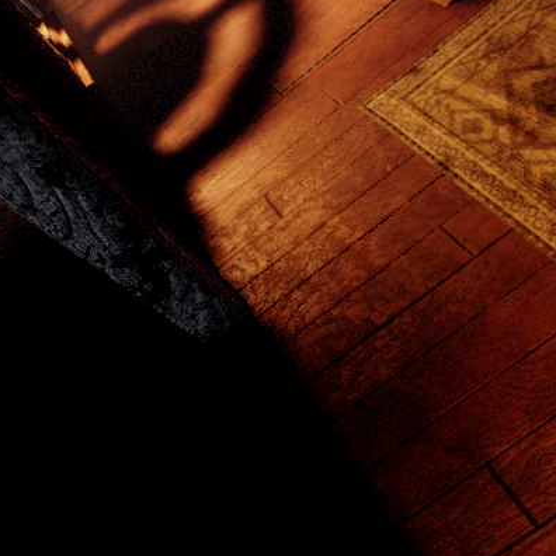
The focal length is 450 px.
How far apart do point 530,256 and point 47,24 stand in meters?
3.65

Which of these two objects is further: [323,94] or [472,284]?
[323,94]

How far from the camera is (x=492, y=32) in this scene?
2743mm

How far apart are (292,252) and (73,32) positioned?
4787mm

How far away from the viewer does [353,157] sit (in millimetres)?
2760

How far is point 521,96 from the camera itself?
2413 mm

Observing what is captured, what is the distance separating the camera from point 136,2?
5.65 m

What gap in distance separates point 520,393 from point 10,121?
1.99 meters

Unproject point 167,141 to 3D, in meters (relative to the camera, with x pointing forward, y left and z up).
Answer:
(3.79, 0.88, 1.08)

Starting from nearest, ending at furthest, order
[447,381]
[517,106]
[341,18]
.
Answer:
1. [447,381]
2. [517,106]
3. [341,18]

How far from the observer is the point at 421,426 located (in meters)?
1.78

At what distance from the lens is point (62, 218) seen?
5.50 feet

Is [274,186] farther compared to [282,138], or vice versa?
[282,138]

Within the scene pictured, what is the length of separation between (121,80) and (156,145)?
139cm

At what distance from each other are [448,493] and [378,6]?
129 inches

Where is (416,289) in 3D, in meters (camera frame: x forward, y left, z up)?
(2.12, -0.66, -0.07)

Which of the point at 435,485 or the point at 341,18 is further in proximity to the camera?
the point at 341,18

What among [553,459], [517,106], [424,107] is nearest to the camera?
[553,459]

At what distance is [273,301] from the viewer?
8.07 ft

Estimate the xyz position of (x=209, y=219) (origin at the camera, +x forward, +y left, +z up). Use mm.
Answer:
(3051, 447, 368)

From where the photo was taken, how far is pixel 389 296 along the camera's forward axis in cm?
216

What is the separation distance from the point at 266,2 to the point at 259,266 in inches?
111

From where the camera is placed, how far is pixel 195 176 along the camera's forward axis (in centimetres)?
337
